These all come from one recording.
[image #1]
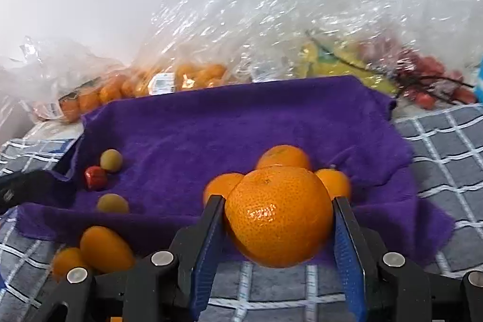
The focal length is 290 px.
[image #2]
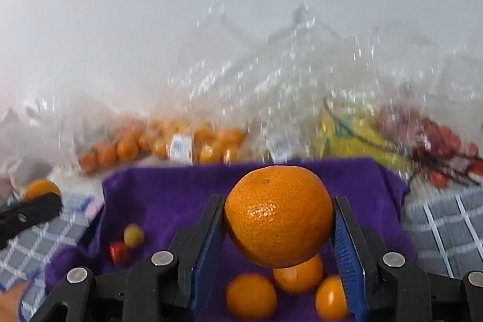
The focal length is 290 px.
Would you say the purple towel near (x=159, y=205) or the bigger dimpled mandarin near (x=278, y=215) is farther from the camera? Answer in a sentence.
The purple towel is further.

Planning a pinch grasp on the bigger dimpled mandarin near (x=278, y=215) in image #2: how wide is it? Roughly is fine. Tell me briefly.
Approximately 4 cm.

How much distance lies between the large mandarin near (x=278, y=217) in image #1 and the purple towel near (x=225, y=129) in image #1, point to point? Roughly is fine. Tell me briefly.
About 23 cm.

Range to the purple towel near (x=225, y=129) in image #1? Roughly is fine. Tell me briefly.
Depth: 32 cm.

